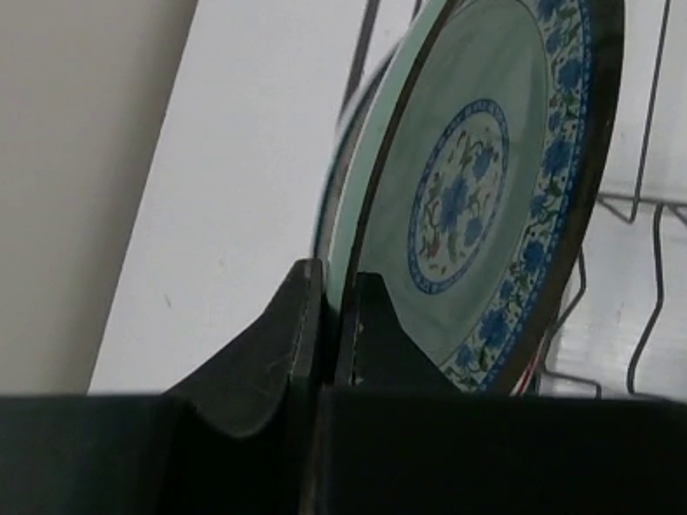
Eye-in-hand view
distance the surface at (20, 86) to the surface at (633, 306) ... 386 mm
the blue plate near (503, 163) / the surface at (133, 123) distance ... 388 mm
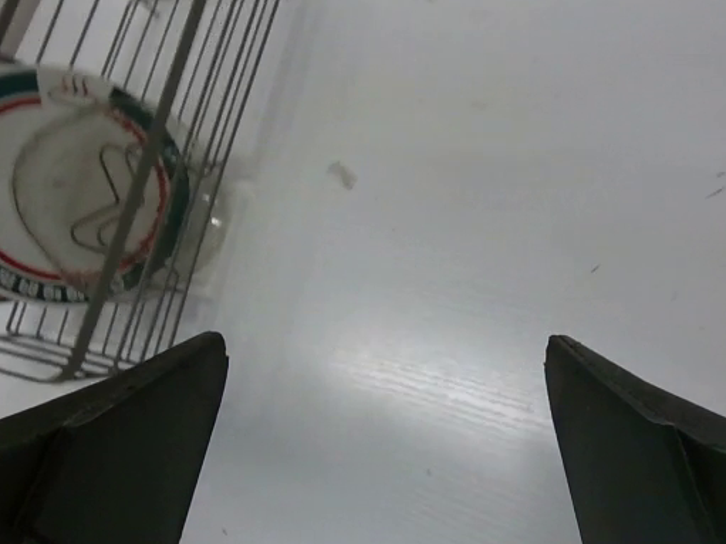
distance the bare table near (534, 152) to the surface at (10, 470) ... 351 mm
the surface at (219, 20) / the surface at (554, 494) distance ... 523 mm
